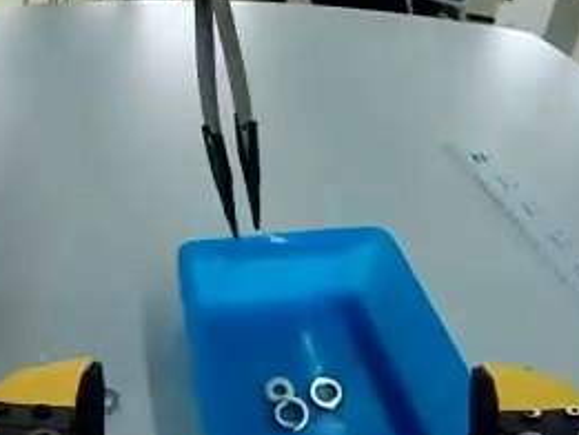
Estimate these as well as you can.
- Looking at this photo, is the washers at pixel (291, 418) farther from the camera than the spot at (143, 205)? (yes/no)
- no
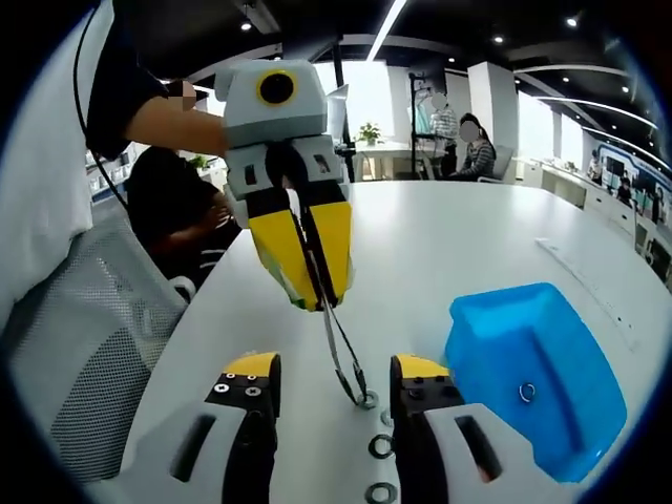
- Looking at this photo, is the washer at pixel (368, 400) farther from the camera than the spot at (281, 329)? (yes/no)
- no
